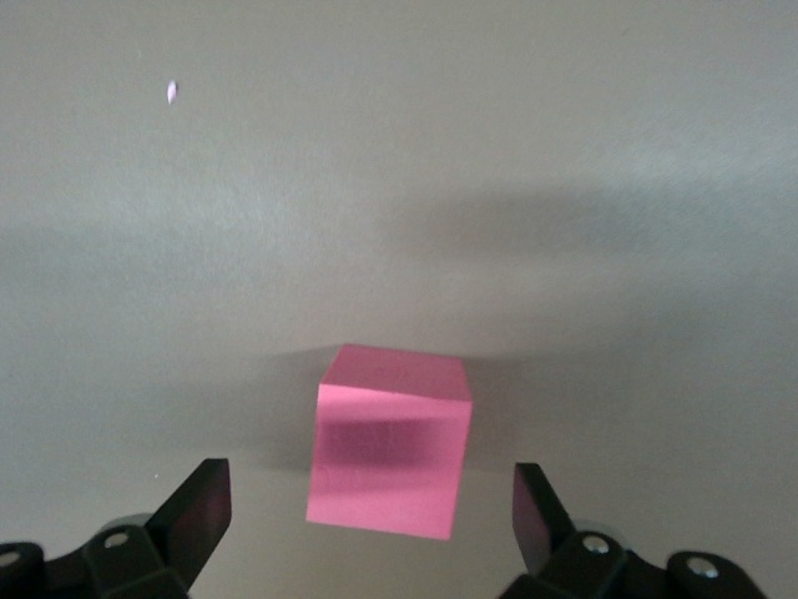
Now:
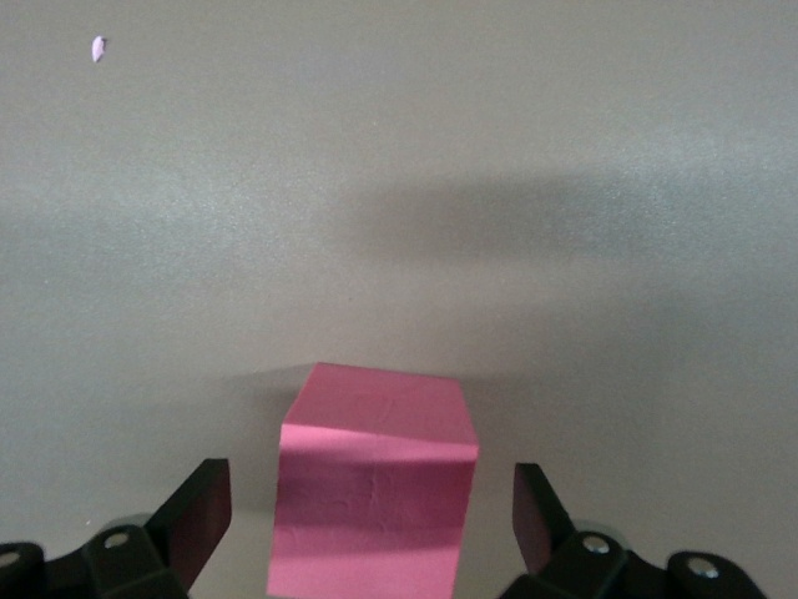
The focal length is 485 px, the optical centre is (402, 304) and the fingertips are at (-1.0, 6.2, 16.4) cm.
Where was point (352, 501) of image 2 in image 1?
[373, 446]
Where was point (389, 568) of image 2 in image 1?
[402, 501]
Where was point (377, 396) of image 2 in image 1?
[393, 368]
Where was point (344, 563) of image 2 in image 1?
[367, 496]
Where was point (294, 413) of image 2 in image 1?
[327, 378]
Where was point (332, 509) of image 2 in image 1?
[358, 452]
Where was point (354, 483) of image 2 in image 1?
[375, 431]
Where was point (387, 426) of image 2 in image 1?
[400, 388]
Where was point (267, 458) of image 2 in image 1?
[302, 422]
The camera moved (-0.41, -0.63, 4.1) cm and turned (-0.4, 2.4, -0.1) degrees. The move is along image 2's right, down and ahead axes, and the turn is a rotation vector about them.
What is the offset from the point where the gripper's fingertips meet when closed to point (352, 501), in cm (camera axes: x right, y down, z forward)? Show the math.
Same point in image 1: (373, 446)
Lens distortion: small
Without the rotation = (373, 446) rotated by (0.4, -2.4, 0.1) degrees = (352, 443)
Disparity in y = 443 − 501 = -58 px
Pixels from centre = 443 − 304 = 139 px
Depth = (focal length × move down − pixels from centre × move ahead) / disparity = (485 × (-0.63) − 139 × 4.1) / (-58) = (-305.55 − 569.9) / (-58) = -875.45 / (-58) = 15.1 cm
Right of the camera = (x − centre x) × depth / focal length = (352 − 402) × 15.1 / 485 = -1.6 cm
Down from the camera = (y − centre y) × depth / focal length = (501 − 304) × 15.1 / 485 = 6.1 cm
From the fingertips = (right, down, depth) − fingertips = (-1.6, 6.1, 15.1) − (-1.0, 6.2, 16.4) = (-0.6, -0.1, -1.3) cm
Between the fingers? yes
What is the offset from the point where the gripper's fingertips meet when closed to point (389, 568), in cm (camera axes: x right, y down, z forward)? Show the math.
Same point in image 1: (402, 501)
Lens distortion: small
Without the rotation = (402, 501) rotated by (0.4, -2.4, 0.1) degrees = (381, 497)
Disparity in y = 497 − 568 = -71 px
Pixels from centre = 497 − 304 = 193 px
Depth = (focal length × move down − pixels from centre × move ahead) / disparity = (485 × (-0.63) − 193 × 4.1) / (-71) = (-305.55 − 791.3) / (-71) = -1096.85 / (-71) = 15.4 cm
Right of the camera = (x − centre x) × depth / focal length = (389 − 402) × 15.4 / 485 = -0.4 cm
Down from the camera = (y − centre y) × depth / focal length = (568 − 304) × 15.4 / 485 = 8.4 cm
From the fingertips = (right, down, depth) − fingertips = (-0.4, 8.4, 15.4) − (-1.0, 6.2, 16.4) = (0.6, 2.2, -1.0) cm
Between the fingers? no
